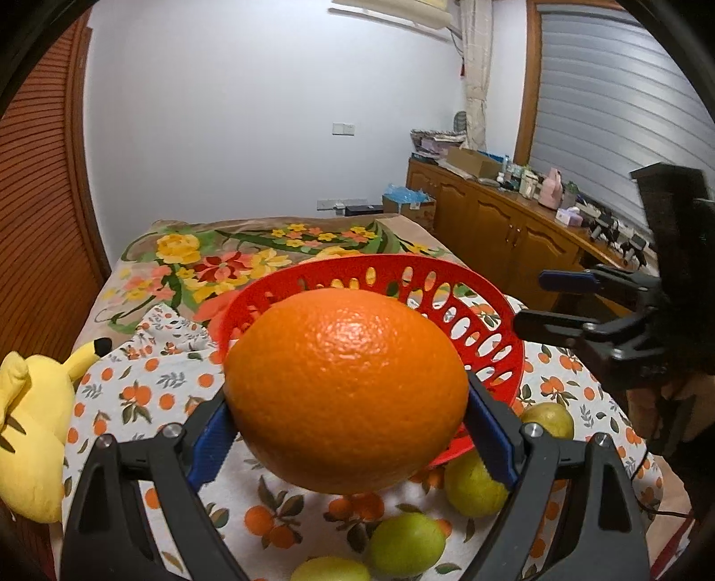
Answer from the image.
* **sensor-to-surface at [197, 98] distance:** 48.0 inches
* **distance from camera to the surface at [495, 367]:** 8.2 inches
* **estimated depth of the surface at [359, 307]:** 3.5 inches
